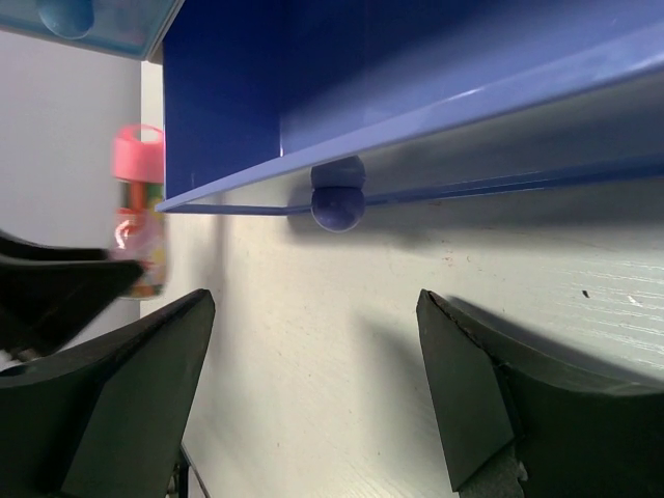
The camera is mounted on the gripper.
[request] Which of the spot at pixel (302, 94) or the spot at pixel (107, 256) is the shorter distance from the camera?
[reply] spot at pixel (302, 94)
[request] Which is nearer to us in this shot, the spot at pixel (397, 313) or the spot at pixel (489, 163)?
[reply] spot at pixel (489, 163)
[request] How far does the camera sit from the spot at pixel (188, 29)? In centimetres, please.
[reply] 21
